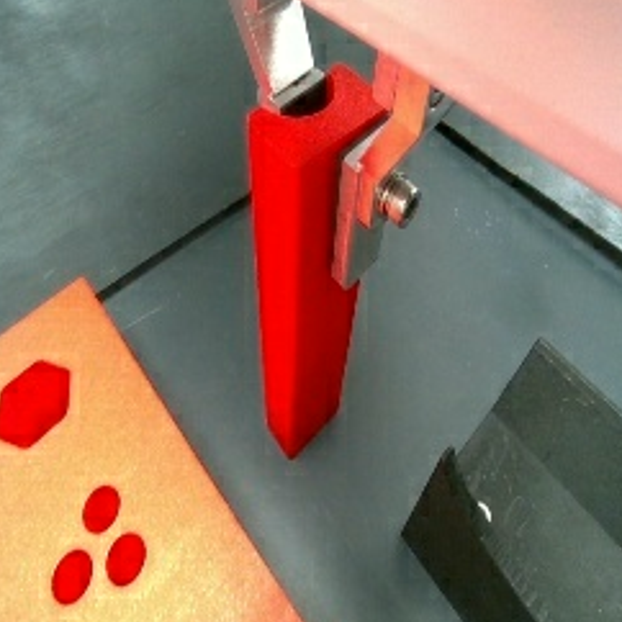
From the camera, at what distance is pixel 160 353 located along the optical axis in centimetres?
25.4

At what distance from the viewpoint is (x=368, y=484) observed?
21.8 cm

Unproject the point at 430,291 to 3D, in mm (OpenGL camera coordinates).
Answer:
(82, 10, -281)

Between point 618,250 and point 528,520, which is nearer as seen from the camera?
point 528,520

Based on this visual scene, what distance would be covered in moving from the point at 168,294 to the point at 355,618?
190mm

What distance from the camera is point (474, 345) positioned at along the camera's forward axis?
0.857ft

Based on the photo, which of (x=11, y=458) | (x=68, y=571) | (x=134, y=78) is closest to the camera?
(x=68, y=571)

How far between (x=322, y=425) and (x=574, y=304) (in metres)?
0.187

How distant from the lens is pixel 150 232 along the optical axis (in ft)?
0.924

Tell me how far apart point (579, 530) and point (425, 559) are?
0.079 metres

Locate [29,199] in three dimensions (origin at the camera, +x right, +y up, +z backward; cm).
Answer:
(-17.6, 5.3, -24.5)

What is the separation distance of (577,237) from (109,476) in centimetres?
33.3

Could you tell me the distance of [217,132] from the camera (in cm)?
30.1

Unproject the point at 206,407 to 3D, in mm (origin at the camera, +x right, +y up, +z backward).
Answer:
(-62, -43, -237)

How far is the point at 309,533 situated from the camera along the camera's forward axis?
206 millimetres

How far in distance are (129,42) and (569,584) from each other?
1.137 ft

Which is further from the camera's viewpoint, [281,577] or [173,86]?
[173,86]

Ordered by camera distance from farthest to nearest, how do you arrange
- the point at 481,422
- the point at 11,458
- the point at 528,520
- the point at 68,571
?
the point at 481,422, the point at 528,520, the point at 11,458, the point at 68,571

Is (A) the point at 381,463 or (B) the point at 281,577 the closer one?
(B) the point at 281,577

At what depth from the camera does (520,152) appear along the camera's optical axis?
326 millimetres

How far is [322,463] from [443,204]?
0.623ft

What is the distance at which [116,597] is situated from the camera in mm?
146

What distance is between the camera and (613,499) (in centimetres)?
20.1
